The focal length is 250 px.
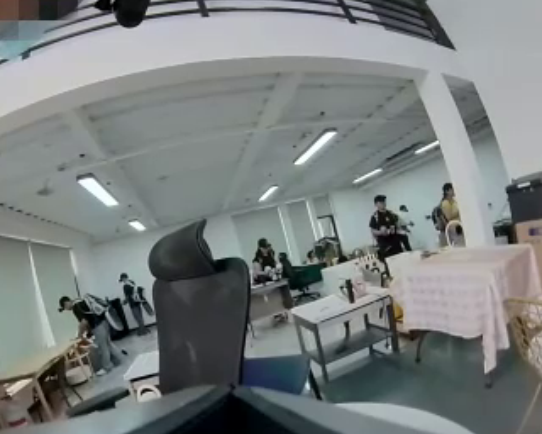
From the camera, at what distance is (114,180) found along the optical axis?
3.172m

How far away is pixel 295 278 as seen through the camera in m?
4.225

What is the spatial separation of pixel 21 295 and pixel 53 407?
5.916 ft

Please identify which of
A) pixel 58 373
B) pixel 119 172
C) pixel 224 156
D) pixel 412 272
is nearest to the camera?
pixel 412 272

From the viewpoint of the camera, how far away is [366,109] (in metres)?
3.528

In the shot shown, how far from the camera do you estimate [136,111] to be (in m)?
2.188

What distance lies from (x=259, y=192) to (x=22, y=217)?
13.072ft

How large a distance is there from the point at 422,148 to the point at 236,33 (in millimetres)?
4433

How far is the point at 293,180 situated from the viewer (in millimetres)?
4735

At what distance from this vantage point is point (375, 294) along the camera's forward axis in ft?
5.648

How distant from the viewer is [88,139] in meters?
2.042

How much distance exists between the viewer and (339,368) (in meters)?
1.595

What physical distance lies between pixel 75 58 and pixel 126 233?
11.012ft

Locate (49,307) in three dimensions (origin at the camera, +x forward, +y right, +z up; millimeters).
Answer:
(3213, -3718, -1402)

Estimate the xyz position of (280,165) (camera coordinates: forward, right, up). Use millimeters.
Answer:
(4423, 162, 884)

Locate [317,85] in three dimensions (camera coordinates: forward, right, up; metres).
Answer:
(2.706, 0.513, 1.422)

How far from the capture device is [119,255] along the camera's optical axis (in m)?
4.015

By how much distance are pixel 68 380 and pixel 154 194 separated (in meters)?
3.158

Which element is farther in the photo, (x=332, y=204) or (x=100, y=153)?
(x=332, y=204)

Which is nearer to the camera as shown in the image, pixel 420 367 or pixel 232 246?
pixel 420 367

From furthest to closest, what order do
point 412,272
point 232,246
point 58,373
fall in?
1. point 232,246
2. point 58,373
3. point 412,272

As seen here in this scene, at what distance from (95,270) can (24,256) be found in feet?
4.056

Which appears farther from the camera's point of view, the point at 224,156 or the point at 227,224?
the point at 227,224
